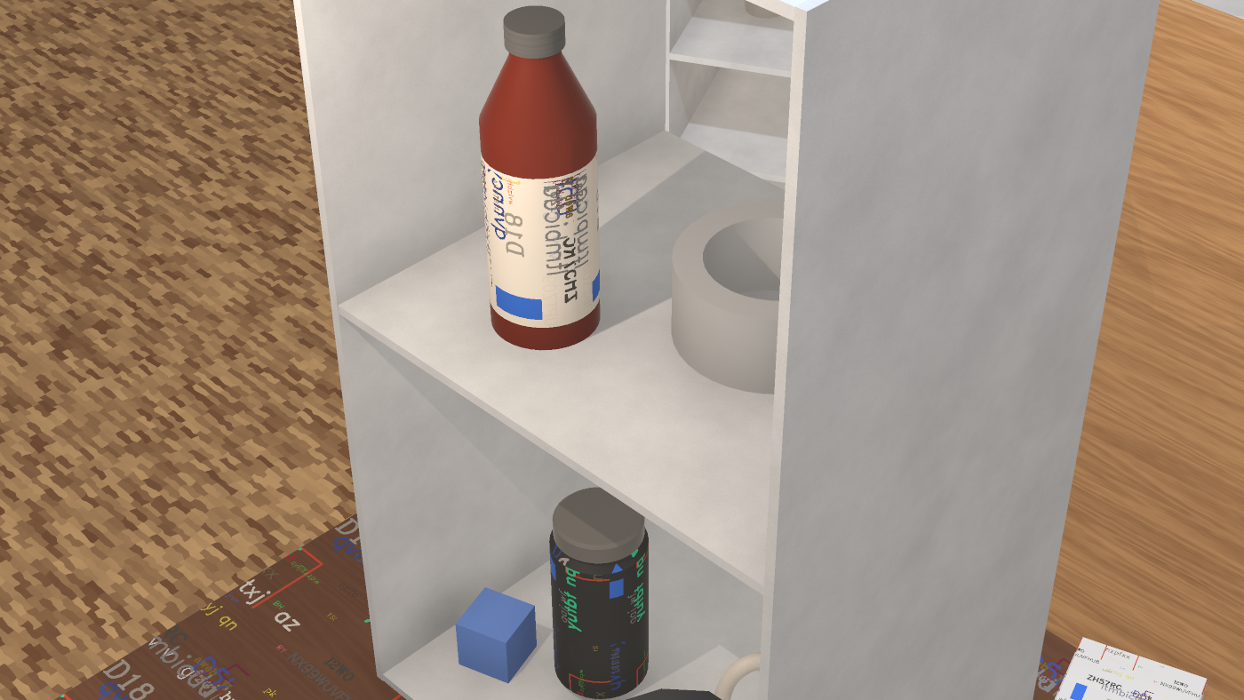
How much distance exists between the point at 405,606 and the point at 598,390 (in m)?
0.29

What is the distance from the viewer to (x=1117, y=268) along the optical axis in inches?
56.36

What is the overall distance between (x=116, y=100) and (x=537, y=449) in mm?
2120

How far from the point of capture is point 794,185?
0.74 metres

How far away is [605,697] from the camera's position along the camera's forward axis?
1.20m

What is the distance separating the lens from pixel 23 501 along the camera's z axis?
2377 mm

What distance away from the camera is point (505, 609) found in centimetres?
122.2

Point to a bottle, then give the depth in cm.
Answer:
[540,189], 95.4 cm

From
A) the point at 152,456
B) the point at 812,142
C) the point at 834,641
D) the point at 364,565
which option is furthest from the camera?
the point at 152,456

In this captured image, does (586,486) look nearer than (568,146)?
No

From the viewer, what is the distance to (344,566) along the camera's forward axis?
131.6 cm

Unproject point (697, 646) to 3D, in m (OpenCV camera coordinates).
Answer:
(0.049, 0.193, 1.246)

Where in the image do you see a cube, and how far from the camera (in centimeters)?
(496, 634), 120.5 centimeters

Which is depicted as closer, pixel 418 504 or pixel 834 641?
pixel 834 641

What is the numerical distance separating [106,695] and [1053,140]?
2.320ft

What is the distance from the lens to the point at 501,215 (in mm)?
972

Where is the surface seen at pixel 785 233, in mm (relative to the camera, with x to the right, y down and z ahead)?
(64, -46, 754)

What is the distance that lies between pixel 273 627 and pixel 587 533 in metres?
0.26

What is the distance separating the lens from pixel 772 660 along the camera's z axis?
899 millimetres
